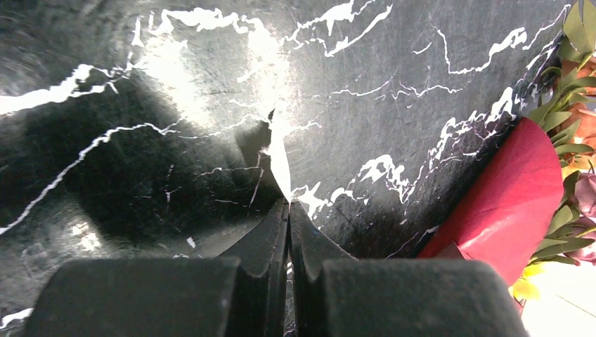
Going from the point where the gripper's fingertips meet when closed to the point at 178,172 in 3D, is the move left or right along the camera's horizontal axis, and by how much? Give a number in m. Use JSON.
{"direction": "left", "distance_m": 0.040}

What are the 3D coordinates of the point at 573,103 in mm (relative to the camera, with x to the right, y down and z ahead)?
(240, -58, 256)

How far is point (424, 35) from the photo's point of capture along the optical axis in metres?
0.164

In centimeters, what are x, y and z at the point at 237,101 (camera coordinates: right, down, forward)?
(-2.1, -2.7, 11.7)

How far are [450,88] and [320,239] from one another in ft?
0.522

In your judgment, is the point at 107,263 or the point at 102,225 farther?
the point at 102,225

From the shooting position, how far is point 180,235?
0.408ft

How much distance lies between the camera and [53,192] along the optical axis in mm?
93

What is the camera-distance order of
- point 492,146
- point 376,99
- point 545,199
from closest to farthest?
point 376,99 < point 545,199 < point 492,146

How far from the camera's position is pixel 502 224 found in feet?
0.761

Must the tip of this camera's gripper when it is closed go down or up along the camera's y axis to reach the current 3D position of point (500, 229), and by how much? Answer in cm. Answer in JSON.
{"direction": "down", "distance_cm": 2.7}

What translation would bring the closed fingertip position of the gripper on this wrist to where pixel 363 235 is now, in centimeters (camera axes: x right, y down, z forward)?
(4.9, 2.5, 5.3)

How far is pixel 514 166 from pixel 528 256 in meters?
0.091

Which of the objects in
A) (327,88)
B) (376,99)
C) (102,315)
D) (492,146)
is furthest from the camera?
(492,146)

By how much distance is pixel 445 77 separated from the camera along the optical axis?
0.190 metres

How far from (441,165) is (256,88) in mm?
170

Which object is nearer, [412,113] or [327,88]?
[327,88]

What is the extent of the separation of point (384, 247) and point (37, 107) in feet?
0.699

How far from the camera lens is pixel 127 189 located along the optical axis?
0.106 meters

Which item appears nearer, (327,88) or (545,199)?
(327,88)

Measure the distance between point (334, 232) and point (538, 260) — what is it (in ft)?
0.845

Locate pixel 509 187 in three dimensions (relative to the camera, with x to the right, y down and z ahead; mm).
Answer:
(171, 12, 237)

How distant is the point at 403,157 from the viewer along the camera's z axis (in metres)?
0.196

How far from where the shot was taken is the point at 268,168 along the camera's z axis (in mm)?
137

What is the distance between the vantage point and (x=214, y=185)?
0.410 feet

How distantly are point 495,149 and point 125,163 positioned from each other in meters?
0.302

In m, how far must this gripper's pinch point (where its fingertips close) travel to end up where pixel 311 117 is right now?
0.045
